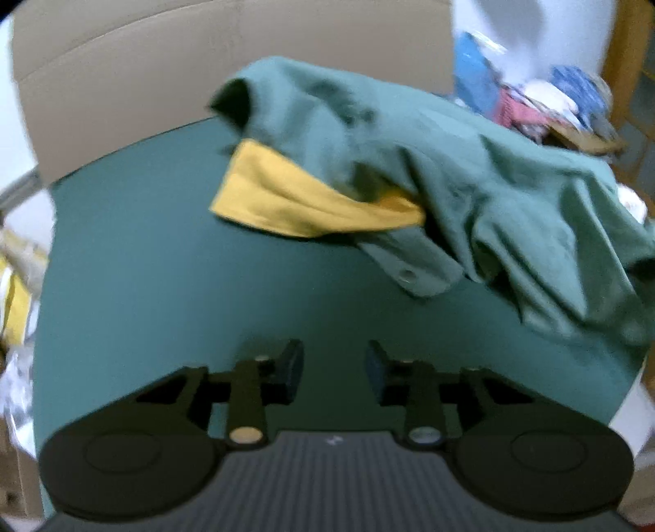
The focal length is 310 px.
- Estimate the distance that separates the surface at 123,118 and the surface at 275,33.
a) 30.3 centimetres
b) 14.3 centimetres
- a
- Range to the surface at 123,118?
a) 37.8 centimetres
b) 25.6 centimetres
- a
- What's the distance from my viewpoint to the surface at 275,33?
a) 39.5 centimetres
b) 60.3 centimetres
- a
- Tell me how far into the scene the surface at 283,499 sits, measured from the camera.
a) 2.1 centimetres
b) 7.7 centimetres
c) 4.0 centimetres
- c
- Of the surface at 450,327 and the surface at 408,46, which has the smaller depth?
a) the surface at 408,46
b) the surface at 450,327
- b
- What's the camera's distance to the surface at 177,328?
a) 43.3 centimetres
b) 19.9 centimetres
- b
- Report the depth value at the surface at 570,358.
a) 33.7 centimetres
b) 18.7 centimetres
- b
